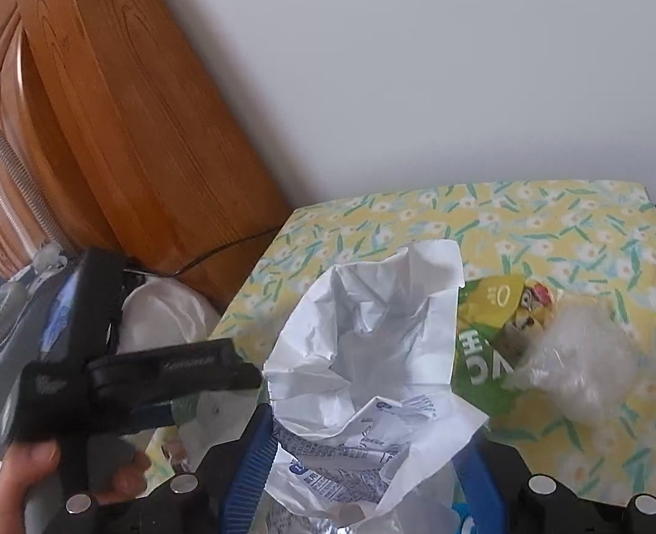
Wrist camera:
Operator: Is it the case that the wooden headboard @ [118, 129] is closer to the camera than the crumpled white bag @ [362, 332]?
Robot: No
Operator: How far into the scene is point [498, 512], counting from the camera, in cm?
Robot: 6
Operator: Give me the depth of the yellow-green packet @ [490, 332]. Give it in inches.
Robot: 8
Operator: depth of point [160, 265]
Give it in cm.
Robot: 40
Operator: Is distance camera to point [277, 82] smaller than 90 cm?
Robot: Yes
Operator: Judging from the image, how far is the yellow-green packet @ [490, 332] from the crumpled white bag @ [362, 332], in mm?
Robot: 121
